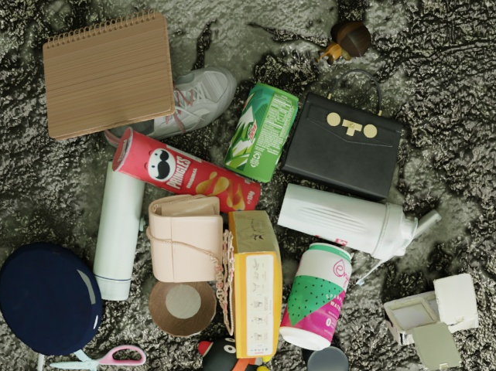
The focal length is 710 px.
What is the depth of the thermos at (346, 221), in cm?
118.5
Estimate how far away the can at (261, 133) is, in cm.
115.2
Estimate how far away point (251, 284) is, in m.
1.10
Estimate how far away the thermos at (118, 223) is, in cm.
118.4
